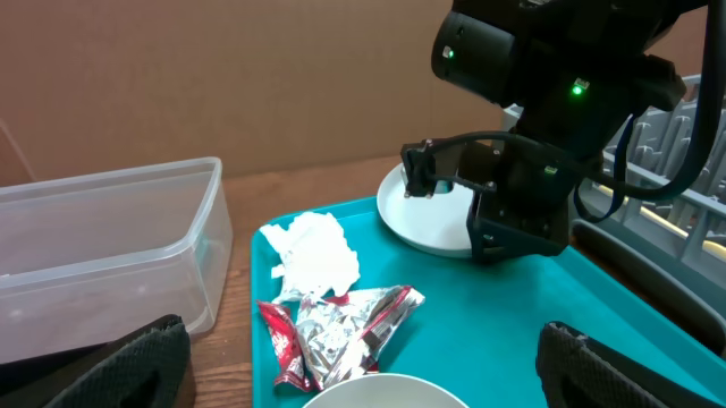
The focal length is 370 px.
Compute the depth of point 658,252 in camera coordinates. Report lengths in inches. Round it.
12in
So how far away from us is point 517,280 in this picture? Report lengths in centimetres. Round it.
34cm
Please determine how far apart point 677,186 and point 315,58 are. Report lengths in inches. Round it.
19in
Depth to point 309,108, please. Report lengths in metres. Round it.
0.58m
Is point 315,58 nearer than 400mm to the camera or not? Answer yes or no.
No
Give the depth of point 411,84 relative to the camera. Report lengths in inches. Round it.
23in
